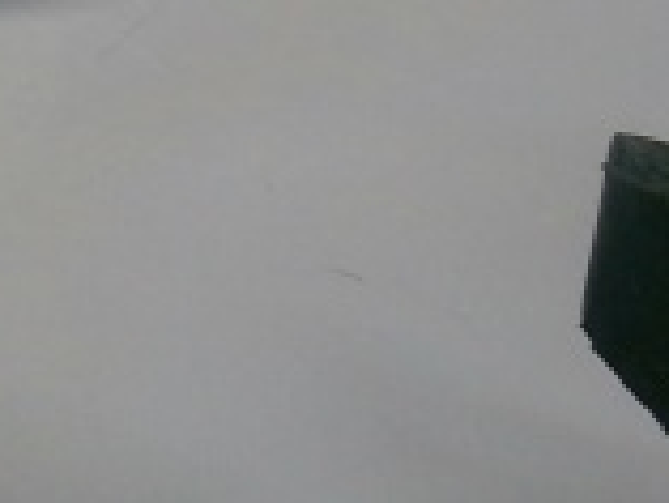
Q1. what depth is point x=351, y=270 at
A1. Roughly 0.202 m

Q2. Point x=74, y=189 — depth?
A2. Roughly 0.225 m

Q3. What depth would a depth sensor at the camera report for point x=453, y=415?
A3. Roughly 0.174 m

Q4. How far is point x=453, y=415 located from point x=351, y=270?
A4. Roughly 0.042 m

